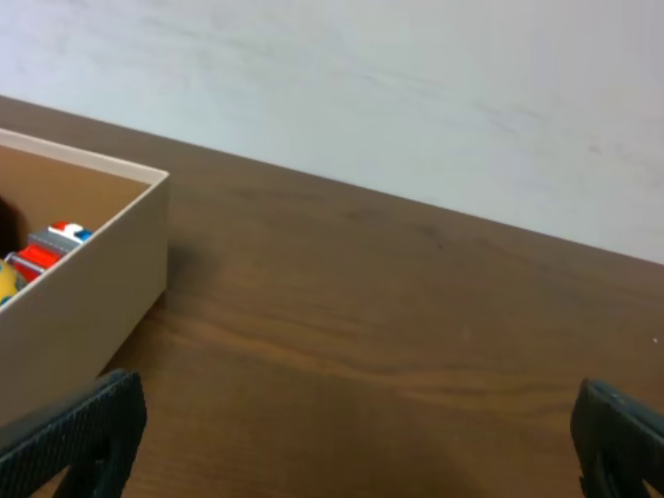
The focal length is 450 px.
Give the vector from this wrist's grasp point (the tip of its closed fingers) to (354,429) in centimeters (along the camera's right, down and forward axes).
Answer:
(1.1, 8.2, 19.3)

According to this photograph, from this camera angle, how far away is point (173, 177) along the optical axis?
0.53 m

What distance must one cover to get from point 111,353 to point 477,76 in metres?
0.49

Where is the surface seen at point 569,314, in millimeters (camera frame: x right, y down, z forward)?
(247, 68, 454)

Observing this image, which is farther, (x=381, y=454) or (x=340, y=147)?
(x=340, y=147)

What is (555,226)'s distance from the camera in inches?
24.31

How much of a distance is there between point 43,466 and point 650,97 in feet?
2.17

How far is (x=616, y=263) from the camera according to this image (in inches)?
23.12

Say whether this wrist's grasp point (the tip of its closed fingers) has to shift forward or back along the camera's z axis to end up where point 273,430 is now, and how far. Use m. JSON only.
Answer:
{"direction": "forward", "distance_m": 0.181}

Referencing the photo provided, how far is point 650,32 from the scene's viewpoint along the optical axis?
1.612 feet

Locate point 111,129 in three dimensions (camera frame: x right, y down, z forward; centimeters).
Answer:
(-29.0, -15.8, 60.1)

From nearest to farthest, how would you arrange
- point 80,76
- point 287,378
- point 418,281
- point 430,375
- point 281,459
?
point 281,459 → point 287,378 → point 430,375 → point 418,281 → point 80,76

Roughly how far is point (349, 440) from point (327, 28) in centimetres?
44.6

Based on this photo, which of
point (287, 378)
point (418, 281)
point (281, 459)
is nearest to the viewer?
point (281, 459)

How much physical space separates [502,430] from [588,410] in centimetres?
25.2

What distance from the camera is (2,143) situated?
309 mm

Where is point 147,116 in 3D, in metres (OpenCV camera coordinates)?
(-0.244, -0.175, 0.603)

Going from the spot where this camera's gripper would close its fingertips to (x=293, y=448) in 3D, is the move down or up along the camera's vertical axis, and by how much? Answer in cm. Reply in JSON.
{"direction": "down", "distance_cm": 8.5}

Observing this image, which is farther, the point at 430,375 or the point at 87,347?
the point at 430,375

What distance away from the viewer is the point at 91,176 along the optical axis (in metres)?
0.32

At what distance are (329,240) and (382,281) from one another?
3.17 inches

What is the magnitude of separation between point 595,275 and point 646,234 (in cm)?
14.4

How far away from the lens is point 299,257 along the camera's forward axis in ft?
1.45

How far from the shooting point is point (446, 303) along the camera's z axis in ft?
1.40

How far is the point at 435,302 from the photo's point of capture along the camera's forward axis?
42.4cm

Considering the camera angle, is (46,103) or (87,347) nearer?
(87,347)

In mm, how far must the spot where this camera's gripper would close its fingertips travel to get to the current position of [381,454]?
205
